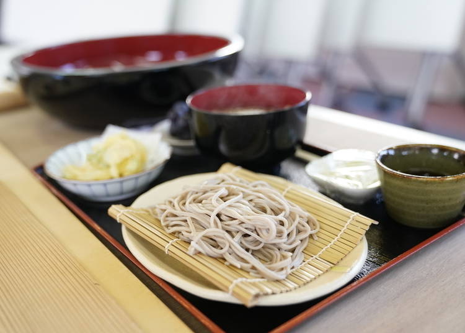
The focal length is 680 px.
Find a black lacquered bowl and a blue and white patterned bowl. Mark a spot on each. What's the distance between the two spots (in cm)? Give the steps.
Black lacquered bowl: at (123, 75), depth: about 86.0 cm
Blue and white patterned bowl: at (106, 184), depth: about 69.9 cm
Gap in the image plane: about 13.4 cm
Depth gap = 86.0 - 69.9 = 16.1 cm
Total distance = sqrt(gap in the image plane^2 + depth gap^2) = sqrt(13.4^2 + 16.1^2) = 20.9 cm
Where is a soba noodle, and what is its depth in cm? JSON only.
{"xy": [240, 225], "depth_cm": 58.8}
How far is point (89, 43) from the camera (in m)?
1.093
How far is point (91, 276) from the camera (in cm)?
58.2
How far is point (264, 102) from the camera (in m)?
0.816
